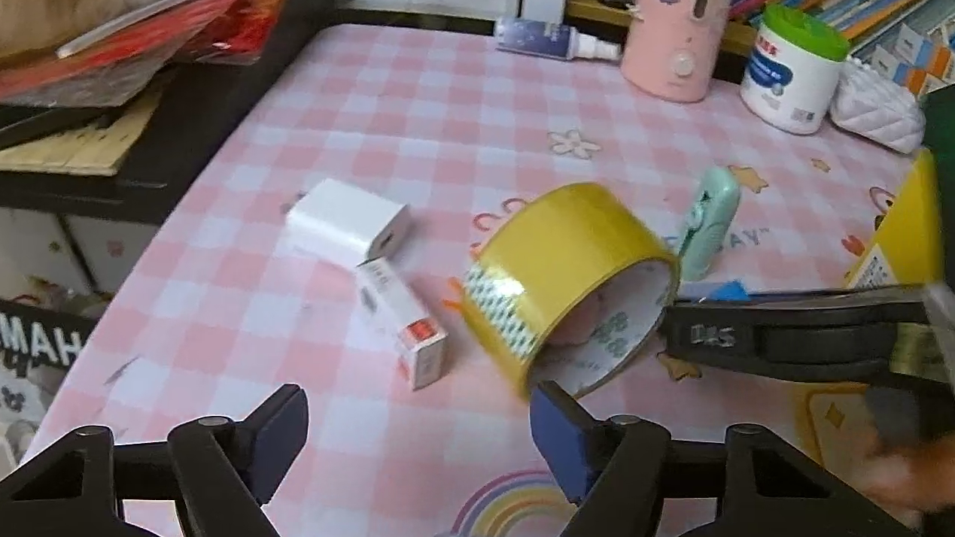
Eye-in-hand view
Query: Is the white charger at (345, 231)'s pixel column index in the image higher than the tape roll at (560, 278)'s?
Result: no
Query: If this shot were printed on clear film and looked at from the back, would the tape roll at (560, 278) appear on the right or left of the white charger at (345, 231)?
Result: left
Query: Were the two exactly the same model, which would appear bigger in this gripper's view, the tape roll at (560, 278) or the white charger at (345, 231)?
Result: the tape roll
